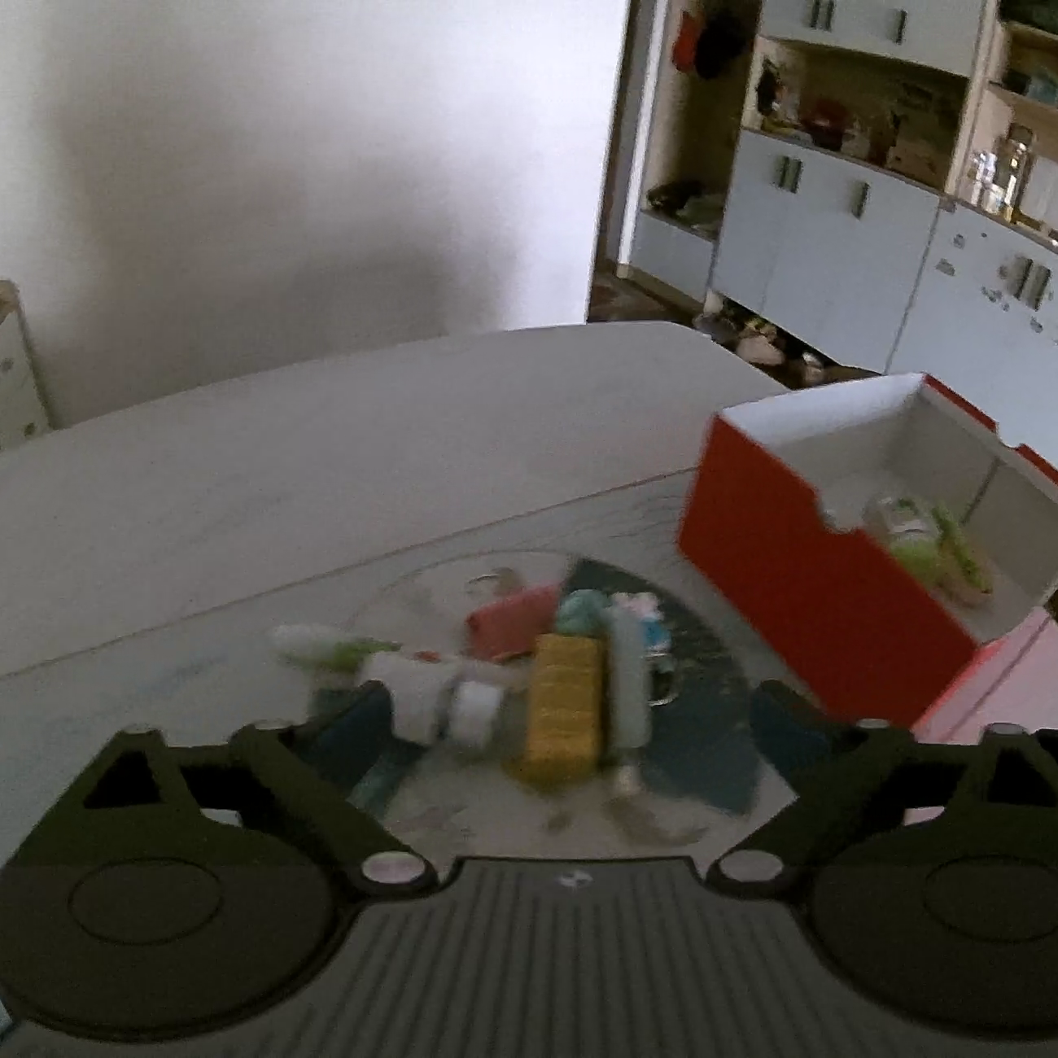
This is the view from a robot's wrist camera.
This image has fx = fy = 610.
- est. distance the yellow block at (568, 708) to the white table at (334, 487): 240 mm
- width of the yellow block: 35 mm
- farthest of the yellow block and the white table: the white table
